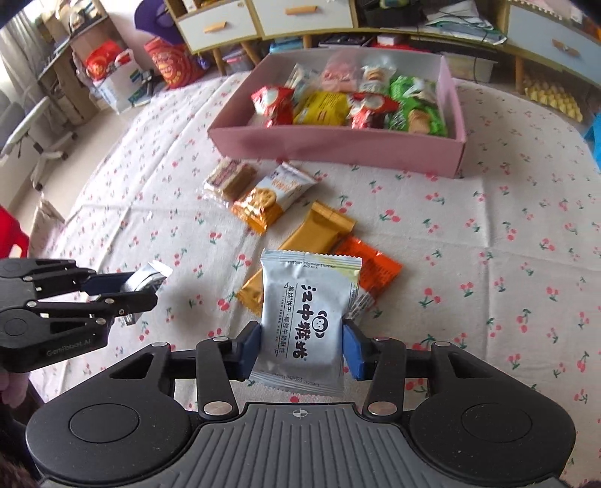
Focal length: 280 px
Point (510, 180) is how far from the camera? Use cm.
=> 21.5 cm
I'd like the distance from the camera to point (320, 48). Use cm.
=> 31.5 cm
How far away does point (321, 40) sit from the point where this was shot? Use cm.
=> 86.1 cm
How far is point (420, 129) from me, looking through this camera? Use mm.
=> 221 mm
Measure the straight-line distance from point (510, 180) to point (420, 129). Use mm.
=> 108 mm
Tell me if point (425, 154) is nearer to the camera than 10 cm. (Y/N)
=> N
